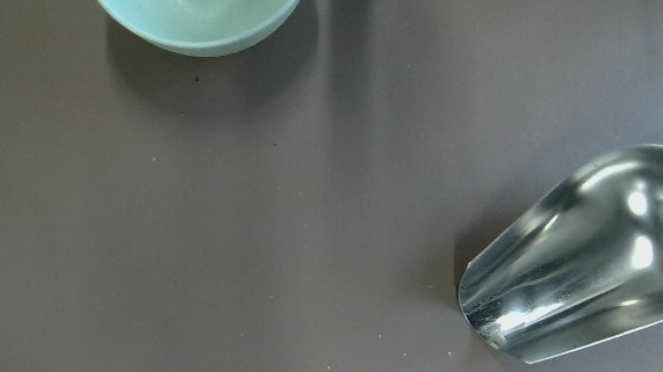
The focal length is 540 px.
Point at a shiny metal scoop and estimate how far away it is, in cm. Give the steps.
Pixel: (568, 281)
Edge pixels: (550, 193), (599, 341)
Size in pixels = √((599 − 550)² + (341 − 193)²) = 156 px
Actual size ≈ 9.2 cm
Distance from the camera = focal length × actual size / size in pixels = 540 × 9.2 / 156 = 31.8 cm
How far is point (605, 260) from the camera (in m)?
0.305
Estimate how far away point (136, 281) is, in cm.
34.2
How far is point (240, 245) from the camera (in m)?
0.340
